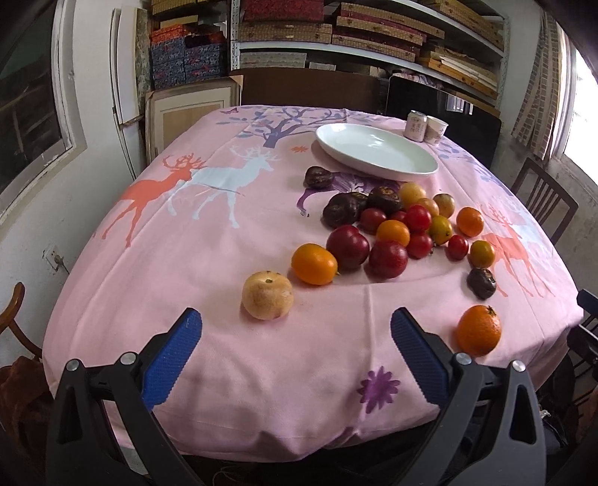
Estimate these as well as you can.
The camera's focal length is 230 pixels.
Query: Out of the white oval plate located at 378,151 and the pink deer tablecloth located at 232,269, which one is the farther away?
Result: The white oval plate is deeper.
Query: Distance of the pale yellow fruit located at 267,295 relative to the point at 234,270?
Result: Looks like 60 millimetres.
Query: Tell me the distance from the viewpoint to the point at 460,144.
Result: 1161 millimetres, roughly.
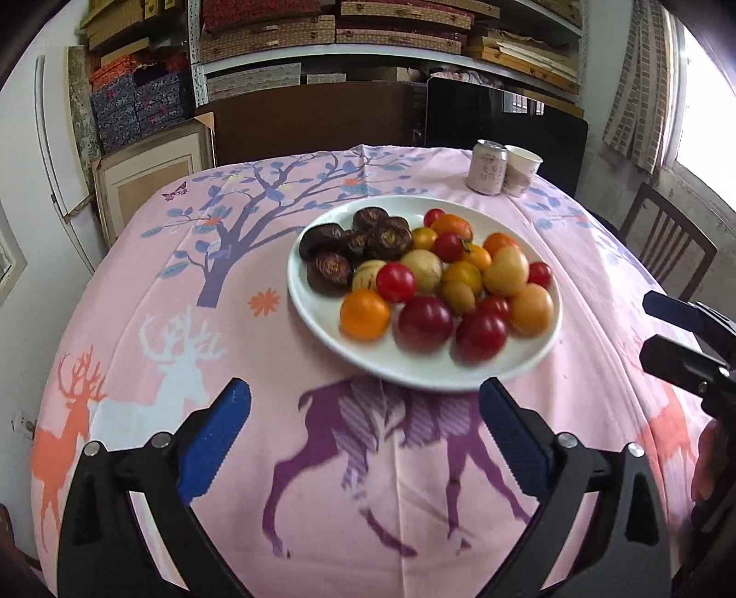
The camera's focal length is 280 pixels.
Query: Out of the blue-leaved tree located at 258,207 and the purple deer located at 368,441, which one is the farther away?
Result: The blue-leaved tree is deeper.
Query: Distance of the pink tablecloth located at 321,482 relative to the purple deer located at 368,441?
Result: Looks like 42 millimetres.
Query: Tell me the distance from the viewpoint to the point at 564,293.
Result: 269 millimetres, roughly.
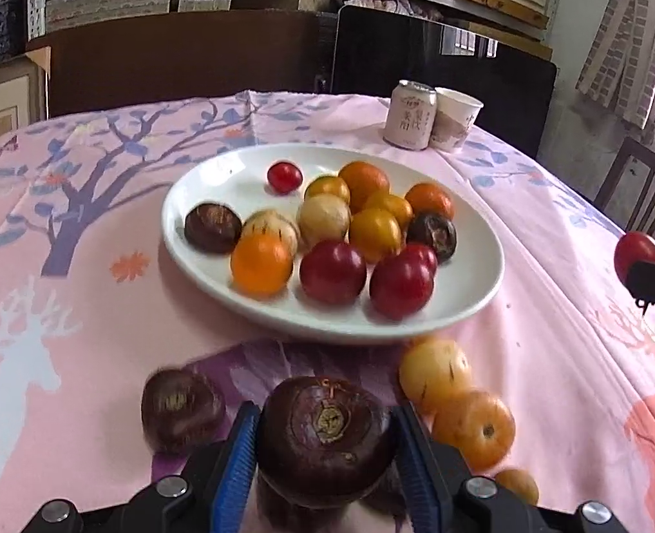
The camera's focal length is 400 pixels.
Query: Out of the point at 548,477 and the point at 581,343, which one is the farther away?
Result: The point at 581,343 is deeper.
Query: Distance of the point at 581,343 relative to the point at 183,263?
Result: Looks like 292 millimetres.
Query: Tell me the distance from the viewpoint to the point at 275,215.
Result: 260 millimetres, roughly.
